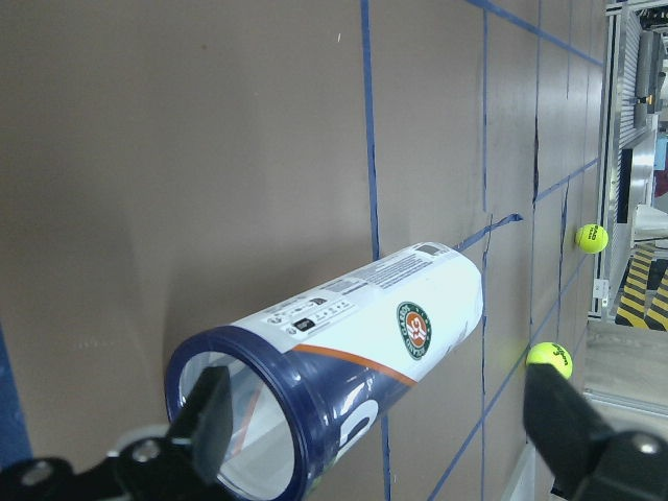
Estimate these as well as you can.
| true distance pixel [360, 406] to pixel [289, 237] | 10.8 cm |
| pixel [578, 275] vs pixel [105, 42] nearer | Pixel [105, 42] |
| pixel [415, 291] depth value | 26.4 cm |
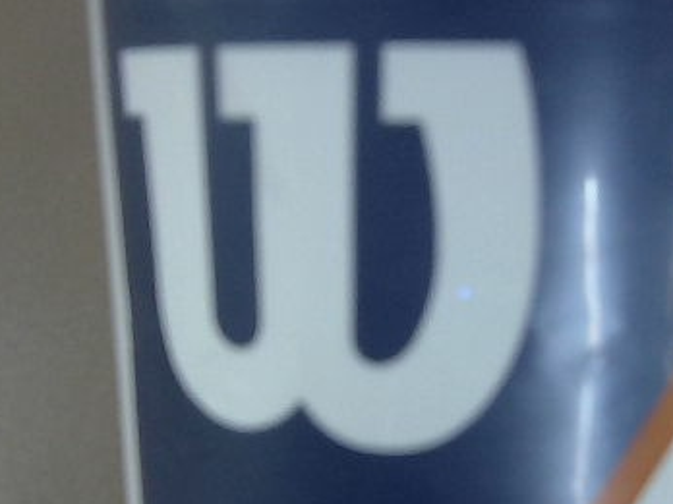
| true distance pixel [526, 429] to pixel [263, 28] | 4.4 cm |
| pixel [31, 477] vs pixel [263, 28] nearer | Pixel [263, 28] |
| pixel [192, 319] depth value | 9.0 cm |
